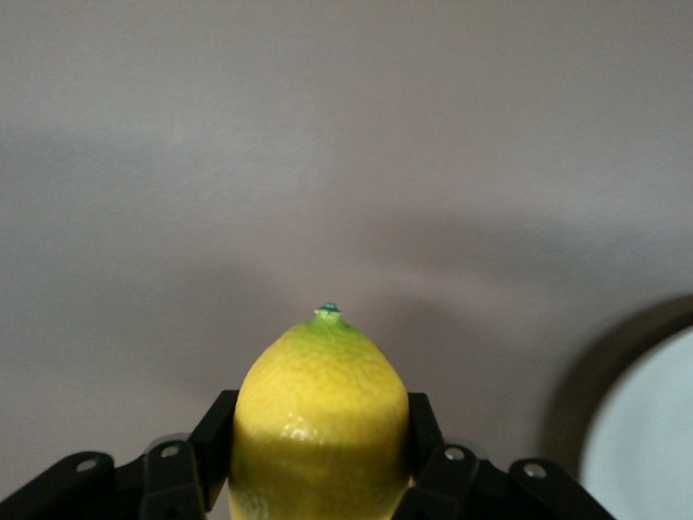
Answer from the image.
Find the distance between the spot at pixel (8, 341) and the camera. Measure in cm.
25.6
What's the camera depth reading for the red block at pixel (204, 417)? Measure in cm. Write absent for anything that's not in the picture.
absent
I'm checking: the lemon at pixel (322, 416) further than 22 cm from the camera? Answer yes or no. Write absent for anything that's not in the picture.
No.
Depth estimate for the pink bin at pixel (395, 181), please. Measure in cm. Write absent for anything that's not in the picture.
absent
